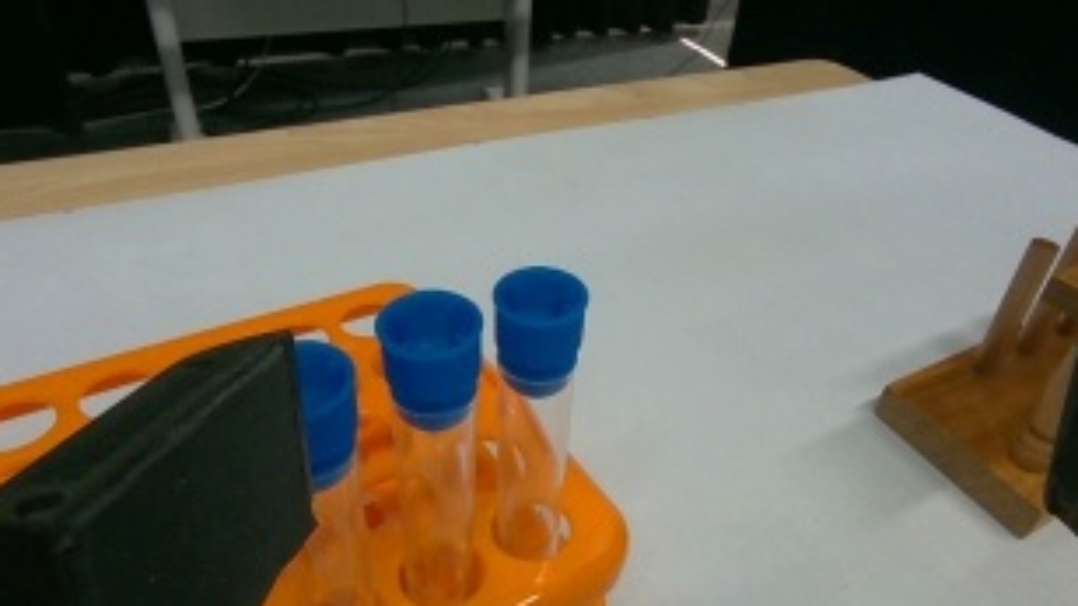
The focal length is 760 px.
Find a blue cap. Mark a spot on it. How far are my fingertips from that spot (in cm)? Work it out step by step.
Where the fingertips would meet: pixel (670, 384), depth ≈ 11.4 cm
Blue cap: pixel (428, 324), depth ≈ 12.1 cm
Ahead = object depth − fingertip depth = 12.1 − 11.4 = 0.7 cm
Right of the fingertips ≈ -3.8 cm
Down from the fingertips ≈ -0.9 cm
Distance = √(ahead² + right² + down²) = √(0.7² + (-3.8)² + (-0.9)²) = 4.0 cm
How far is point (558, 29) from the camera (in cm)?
235.3
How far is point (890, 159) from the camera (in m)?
0.48
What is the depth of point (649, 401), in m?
0.28
